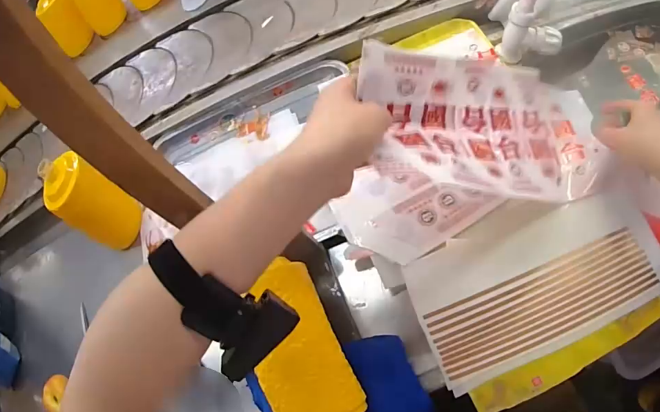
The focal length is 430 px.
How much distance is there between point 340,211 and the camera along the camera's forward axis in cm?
50.1

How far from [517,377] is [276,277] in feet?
0.86

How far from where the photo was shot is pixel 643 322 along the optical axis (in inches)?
14.14

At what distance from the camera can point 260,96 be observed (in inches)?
24.24

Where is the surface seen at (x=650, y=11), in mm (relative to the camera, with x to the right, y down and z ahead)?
(539, -344, 527)

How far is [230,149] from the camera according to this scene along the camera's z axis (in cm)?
61.5

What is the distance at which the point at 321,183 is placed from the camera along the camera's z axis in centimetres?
29.7

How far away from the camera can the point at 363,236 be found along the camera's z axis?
0.48 metres

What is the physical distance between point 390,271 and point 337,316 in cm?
8.1

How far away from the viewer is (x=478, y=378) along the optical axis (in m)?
0.41

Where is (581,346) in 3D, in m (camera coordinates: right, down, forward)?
(0.252, 0.159, 0.375)

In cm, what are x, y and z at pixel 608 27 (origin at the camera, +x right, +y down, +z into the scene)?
(45.1, -30.1, 55.2)

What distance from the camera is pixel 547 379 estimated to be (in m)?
0.38

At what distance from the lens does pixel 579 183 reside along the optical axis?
0.43 metres
